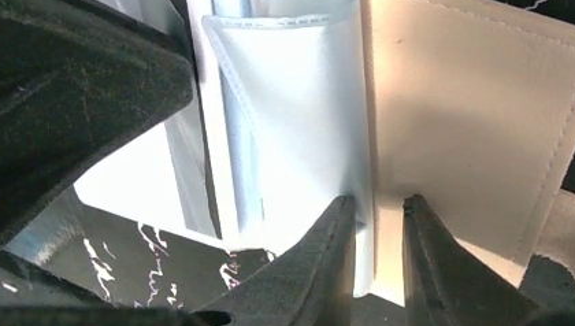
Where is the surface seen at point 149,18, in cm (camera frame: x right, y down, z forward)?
(-3.1, -3.3, 13.9)

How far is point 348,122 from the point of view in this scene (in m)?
0.136

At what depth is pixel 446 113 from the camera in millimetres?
123

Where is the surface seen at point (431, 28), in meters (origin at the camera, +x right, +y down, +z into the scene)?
(0.029, -0.027, 0.114)

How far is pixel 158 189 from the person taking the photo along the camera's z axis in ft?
0.648

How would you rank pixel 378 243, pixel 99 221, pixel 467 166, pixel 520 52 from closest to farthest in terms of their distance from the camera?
pixel 520 52 → pixel 467 166 → pixel 378 243 → pixel 99 221

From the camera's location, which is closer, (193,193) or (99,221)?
(193,193)

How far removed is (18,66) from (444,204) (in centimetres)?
9.2

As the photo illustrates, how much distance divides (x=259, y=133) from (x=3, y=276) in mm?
270

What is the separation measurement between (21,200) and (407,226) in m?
0.073

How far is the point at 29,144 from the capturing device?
114mm

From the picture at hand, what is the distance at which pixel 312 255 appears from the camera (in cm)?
10.3

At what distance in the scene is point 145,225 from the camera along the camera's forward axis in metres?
0.233

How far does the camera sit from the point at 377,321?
196 mm

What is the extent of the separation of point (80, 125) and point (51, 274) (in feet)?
0.752

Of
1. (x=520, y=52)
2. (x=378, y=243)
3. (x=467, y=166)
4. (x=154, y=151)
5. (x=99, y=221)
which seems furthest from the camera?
(x=99, y=221)

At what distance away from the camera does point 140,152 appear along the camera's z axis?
18.9cm

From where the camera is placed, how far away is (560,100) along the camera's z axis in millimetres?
108

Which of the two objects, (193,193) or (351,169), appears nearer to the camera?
(351,169)

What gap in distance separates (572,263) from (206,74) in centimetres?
9.8

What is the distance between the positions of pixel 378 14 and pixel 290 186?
0.056 m

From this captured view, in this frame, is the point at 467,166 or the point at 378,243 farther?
the point at 378,243

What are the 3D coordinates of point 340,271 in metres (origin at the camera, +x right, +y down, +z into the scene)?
(0.009, 0.018, 0.101)
